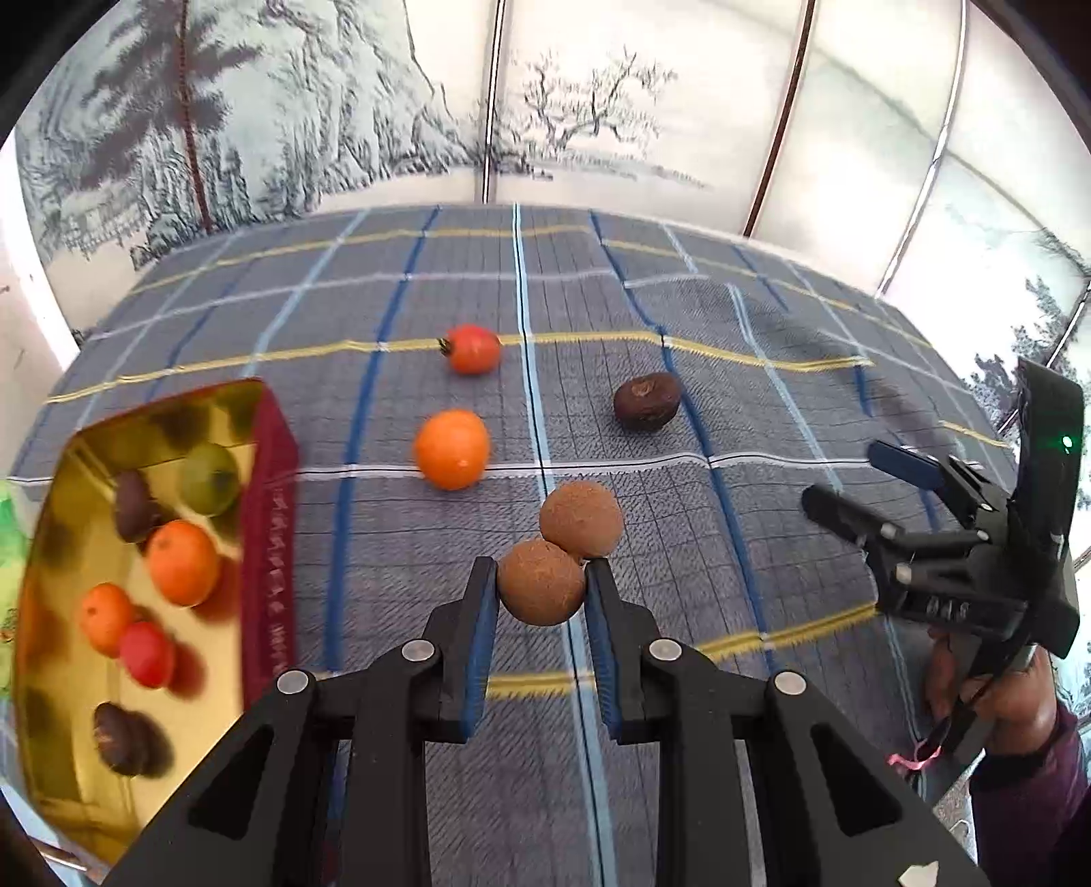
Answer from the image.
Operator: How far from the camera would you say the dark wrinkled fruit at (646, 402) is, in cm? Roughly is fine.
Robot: 23 centimeters
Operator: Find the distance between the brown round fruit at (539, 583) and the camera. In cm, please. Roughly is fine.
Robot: 11 centimeters
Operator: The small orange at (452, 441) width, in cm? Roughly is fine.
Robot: 4 centimeters
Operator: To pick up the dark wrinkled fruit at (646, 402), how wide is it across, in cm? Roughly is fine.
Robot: 4 centimeters
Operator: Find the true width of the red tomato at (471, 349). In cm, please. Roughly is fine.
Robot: 4 centimeters
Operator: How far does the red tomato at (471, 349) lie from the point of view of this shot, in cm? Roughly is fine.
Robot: 24 centimeters
